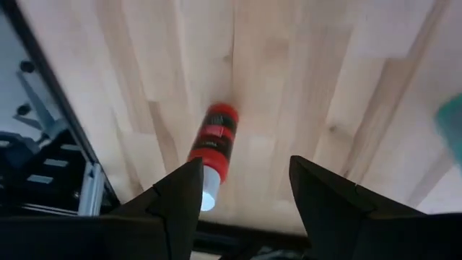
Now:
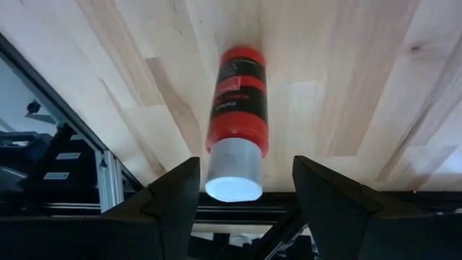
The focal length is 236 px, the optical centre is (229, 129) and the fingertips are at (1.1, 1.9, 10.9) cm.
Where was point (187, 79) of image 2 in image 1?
[176, 120]
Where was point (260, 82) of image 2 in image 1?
[232, 133]
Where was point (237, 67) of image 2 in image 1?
[223, 119]
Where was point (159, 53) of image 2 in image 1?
[158, 98]
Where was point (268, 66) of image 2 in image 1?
[239, 122]
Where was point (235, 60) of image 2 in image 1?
[220, 113]
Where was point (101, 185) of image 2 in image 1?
[84, 193]
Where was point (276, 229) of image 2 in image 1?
[229, 257]
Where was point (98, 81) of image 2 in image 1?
[108, 109]
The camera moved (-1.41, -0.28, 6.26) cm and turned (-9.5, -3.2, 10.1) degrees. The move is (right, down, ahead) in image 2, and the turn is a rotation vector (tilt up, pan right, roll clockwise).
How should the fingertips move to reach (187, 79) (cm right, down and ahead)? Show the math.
Match in image 1: (176, 120)
Lens distortion: small
With the camera's turn undone = (176, 120) rotated by (9.5, 3.2, -10.1) degrees = (185, 89)
Disparity in y = 89 - 79 = 10 px
Pixels from centre = 89 - 129 = -40 px
Depth = (focal length · move down - pixels from centre · move ahead) / disparity = (236 · (-0.28) - (-40) · 6.26) / 10 = (-66.08 - (-250.4)) / 10 = 184.32 / 10 = 18.4 cm
Right of the camera = (x - centre x) · depth / focal length = (187 - 229) · 18.4 / 236 = -3.3 cm
Down from the camera = (y - centre y) · depth / focal length = (79 - 129) · 18.4 / 236 = -3.9 cm
Offset = (right, down, depth) - fingertips = (-3.3, -3.9, 18.4) - (1.1, 1.9, 10.9) = (-4.4, -5.8, 7.5) cm
If I closed now, would that point be between the fingertips? no
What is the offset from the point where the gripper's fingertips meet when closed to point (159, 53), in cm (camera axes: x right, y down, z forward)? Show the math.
Match in image 1: (158, 98)
Lens distortion: small
With the camera's turn undone = (158, 98) rotated by (9.5, 3.2, -10.1) degrees = (162, 70)
Disparity in y = 70 - 53 = 17 px
Pixels from centre = 70 - 129 = -59 px
Depth = (focal length · move down - pixels from centre · move ahead) / disparity = (236 · (-0.28) - (-59) · 6.26) / 17 = (-66.08 - (-369.34)) / 17 = 303.26 / 17 = 17.8 cm
Right of the camera = (x - centre x) · depth / focal length = (159 - 229) · 17.8 / 236 = -5.3 cm
Down from the camera = (y - centre y) · depth / focal length = (53 - 129) · 17.8 / 236 = -5.7 cm
Offset = (right, down, depth) - fingertips = (-5.3, -5.7, 17.8) - (1.1, 1.9, 10.9) = (-6.4, -7.6, 6.9) cm
If I closed now, would that point be between the fingertips? no
